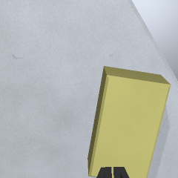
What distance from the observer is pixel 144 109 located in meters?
0.148

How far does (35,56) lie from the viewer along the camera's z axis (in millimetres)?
161

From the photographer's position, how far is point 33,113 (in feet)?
0.559

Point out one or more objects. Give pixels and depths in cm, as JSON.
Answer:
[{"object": "block", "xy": [127, 121], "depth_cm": 15.0}]

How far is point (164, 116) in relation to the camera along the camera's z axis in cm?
17.3

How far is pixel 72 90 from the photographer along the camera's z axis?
16.7cm

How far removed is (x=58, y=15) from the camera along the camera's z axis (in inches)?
6.12

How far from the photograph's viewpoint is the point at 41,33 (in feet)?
0.518
